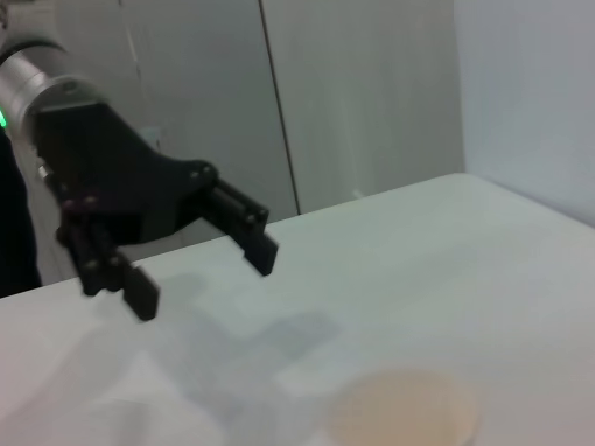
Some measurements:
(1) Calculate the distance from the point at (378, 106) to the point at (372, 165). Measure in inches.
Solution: About 6.6 in apart.
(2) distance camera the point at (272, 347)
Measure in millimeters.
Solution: It's 561 mm away.
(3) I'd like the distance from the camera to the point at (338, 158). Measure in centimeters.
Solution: About 186.3 cm from the camera.
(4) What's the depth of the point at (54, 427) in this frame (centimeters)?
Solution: 50.6 cm or so.
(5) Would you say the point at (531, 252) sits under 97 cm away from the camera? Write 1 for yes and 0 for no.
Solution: 1
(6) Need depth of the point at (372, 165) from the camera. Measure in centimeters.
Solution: Approximately 168.4 cm.
